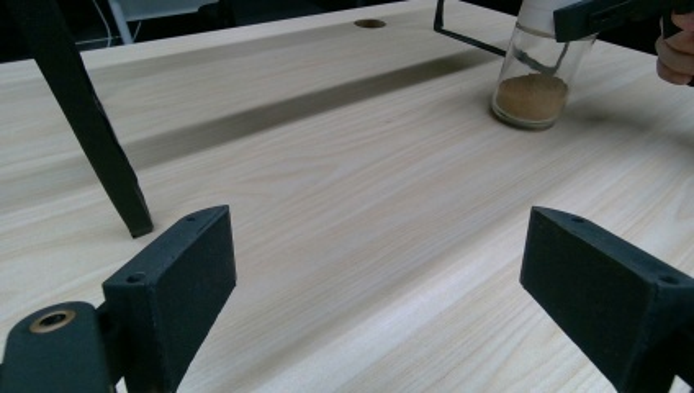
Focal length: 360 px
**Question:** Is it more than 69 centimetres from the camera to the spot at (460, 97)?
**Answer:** No

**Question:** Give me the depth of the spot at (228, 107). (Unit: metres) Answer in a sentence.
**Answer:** The spot at (228, 107) has a depth from the camera of 0.300 metres.

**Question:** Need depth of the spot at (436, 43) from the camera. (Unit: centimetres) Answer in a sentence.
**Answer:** The spot at (436, 43) is at a depth of 44.3 centimetres.

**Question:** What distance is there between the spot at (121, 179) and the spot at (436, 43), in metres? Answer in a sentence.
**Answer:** The spot at (121, 179) and the spot at (436, 43) sit about 0.398 metres from each other.

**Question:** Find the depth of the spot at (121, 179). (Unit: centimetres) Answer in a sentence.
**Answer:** The depth of the spot at (121, 179) is 16.5 centimetres.

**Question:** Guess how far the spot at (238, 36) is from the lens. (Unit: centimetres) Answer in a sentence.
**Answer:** The camera is separated from the spot at (238, 36) by 43.3 centimetres.

